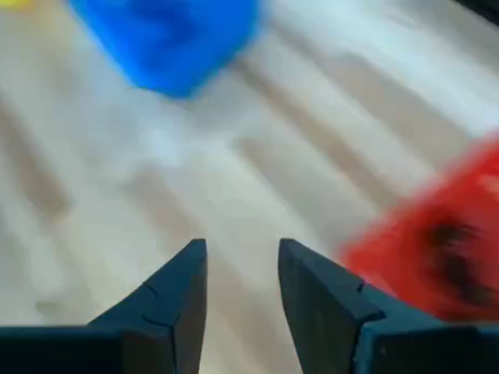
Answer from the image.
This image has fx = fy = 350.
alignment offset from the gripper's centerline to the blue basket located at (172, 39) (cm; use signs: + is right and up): [-4.7, 7.5]
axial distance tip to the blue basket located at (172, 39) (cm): 23.5
